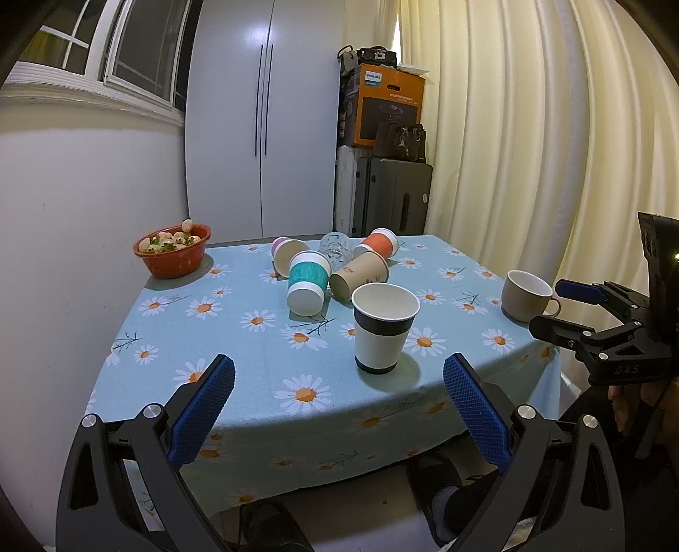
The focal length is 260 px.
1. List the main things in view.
A table with a floral cloth, several cups, a mug, a bowl, a tall cabinet, curtains, a suitcase, a box and gripper parts.
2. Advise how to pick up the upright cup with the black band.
Grip its sides gently, without squeezing.
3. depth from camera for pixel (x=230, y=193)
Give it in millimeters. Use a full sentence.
Pixel (x=230, y=193) sits 1539 mm from the camera.
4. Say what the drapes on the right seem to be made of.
Fabric.
